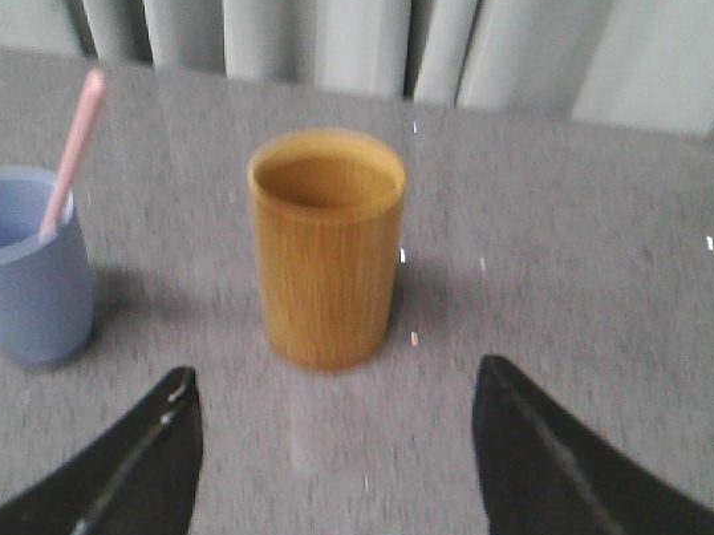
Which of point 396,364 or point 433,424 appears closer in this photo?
point 433,424

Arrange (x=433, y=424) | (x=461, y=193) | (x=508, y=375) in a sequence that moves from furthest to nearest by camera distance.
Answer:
(x=461, y=193) → (x=433, y=424) → (x=508, y=375)

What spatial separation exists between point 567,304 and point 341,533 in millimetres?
219

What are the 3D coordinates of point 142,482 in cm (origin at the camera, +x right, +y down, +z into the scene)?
(-2.6, 2.6, 8.2)

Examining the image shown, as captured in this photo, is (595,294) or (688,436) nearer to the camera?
(688,436)

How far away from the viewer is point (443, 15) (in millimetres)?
585

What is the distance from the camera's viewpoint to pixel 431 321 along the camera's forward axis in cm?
43.3

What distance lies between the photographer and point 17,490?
1.102 feet

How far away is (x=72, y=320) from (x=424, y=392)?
8.16 inches

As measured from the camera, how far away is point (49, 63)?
66.1cm

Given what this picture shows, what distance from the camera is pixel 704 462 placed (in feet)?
1.213

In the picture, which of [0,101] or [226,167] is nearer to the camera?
[226,167]

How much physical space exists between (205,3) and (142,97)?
11.9 cm

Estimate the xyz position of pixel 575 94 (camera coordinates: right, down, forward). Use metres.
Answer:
(0.218, -0.173, 0.656)

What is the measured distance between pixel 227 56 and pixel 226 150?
0.146 meters

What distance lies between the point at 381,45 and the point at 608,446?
571mm

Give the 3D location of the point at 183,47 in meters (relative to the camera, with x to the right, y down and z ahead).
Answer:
(-0.182, -0.231, 0.671)

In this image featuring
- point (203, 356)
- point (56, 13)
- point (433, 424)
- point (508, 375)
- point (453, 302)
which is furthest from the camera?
point (56, 13)

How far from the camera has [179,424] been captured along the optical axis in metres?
0.095

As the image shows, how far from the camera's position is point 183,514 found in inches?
3.91

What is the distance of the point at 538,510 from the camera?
87 millimetres

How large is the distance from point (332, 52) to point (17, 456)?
0.459m

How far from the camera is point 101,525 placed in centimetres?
6.9
